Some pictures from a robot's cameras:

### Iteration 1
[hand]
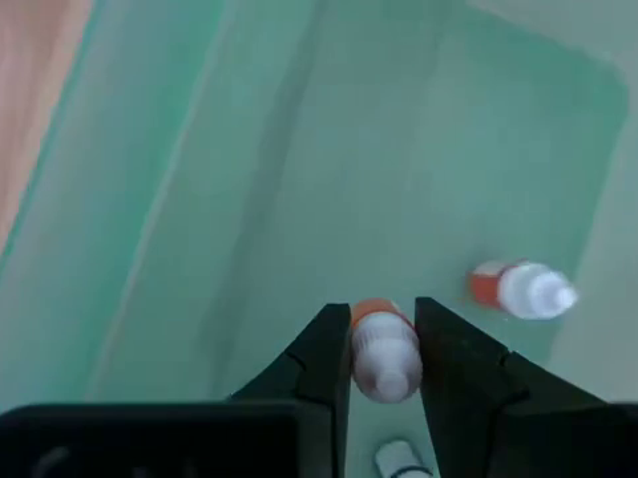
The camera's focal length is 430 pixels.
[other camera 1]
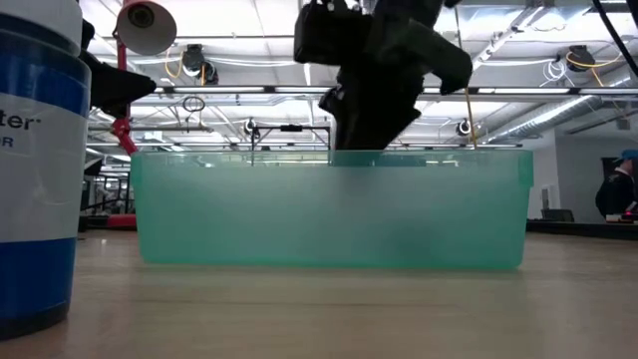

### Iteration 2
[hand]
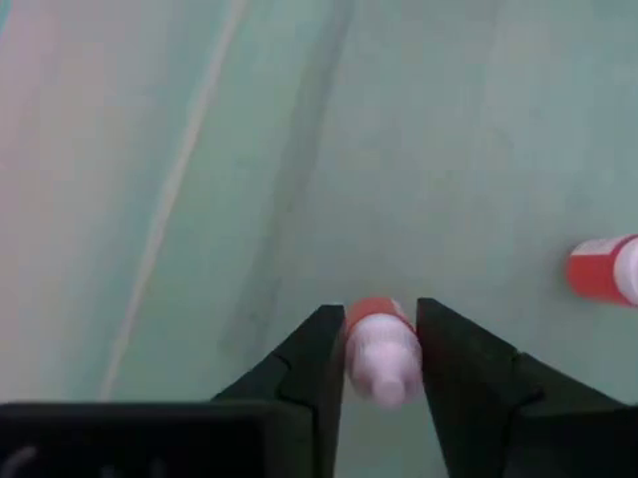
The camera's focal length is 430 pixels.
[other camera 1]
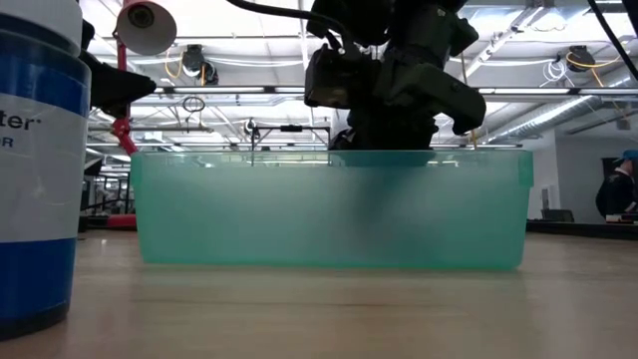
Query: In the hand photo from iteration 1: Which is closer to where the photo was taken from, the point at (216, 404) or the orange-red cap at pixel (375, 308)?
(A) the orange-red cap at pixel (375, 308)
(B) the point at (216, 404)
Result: B
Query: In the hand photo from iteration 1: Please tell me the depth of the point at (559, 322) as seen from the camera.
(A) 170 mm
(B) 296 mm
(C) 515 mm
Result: A
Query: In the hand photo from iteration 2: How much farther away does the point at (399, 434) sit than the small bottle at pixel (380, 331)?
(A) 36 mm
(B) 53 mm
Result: A
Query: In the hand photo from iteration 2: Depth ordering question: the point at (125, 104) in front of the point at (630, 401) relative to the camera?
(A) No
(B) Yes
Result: A
